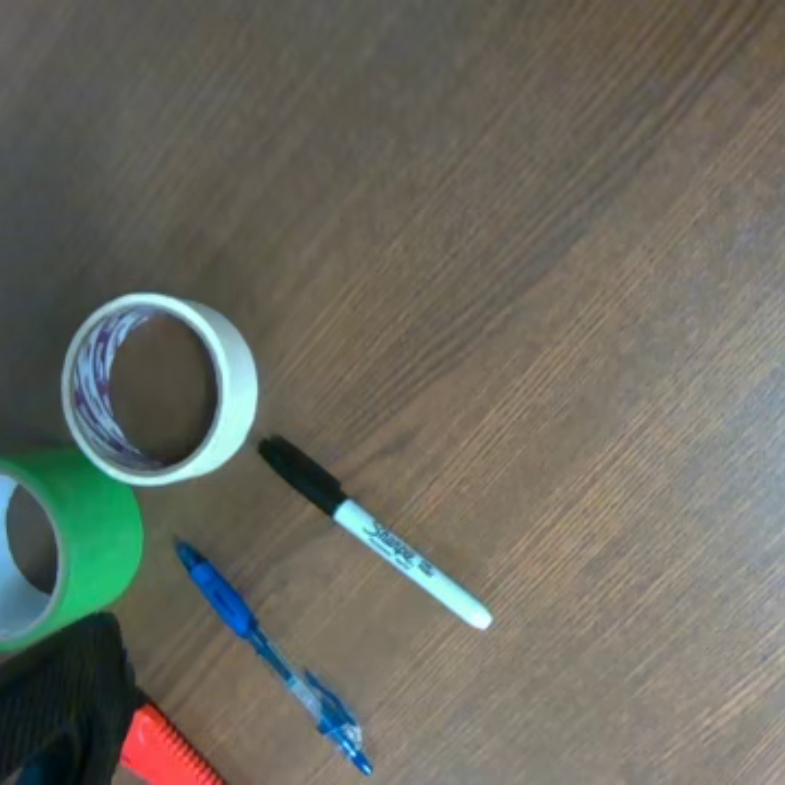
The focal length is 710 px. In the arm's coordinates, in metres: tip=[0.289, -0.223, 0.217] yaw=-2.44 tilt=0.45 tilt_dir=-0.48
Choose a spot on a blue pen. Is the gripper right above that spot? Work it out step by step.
Blue pen: pixel (336, 722)
Going straight down, the gripper lands at: (566, 462)
Gap right in the picture ≈ -0.108 m
Gap up in the picture ≈ -0.130 m
Picture right, in the arm's axes = (cos(yaw), sin(yaw)) = (cos(-2.44), sin(-2.44)) = (-0.764, -0.645)
Picture up, in the arm's axes = (-sin(yaw), cos(yaw)) = (0.645, -0.764)
Move = gap right × picture right + gap up × picture up = -0.108 × (-0.764, -0.645) + (-0.130) × (0.645, -0.764) = (-0.001, 0.169) m
Target = tip + move = (0.289, -0.223) + (-0.001, 0.169) = (0.288, -0.054) m
Distance to move = √((-0.001)² + 0.169²) = 0.169 m
Lined up (within 0.02 m)? 0.169 ≥ 0.02, so no
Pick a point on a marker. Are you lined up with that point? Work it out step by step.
Marker: pixel (302, 472)
Going straight down, the gripper lands at: (566, 462)
Gap right in the picture ≈ -0.125 m
Gap up in the picture ≈ -0.008 m
Picture right, in the arm's axes = (cos(yaw), sin(yaw)) = (cos(-2.44), sin(-2.44)) = (-0.764, -0.645)
Picture up, in the arm's axes = (-sin(yaw), cos(yaw)) = (0.645, -0.764)
Move = gap right × picture right + gap up × picture up = -0.125 × (-0.764, -0.645) + (-0.008) × (0.645, -0.764) = (0.090, 0.087) m
Target = tip + move = (0.289, -0.223) + (0.090, 0.087) = (0.379, -0.136) m
Distance to move = √(0.090² + 0.087²) = 0.125 m
Lined up (within 0.02 m)? 0.125 ≥ 0.02, so no
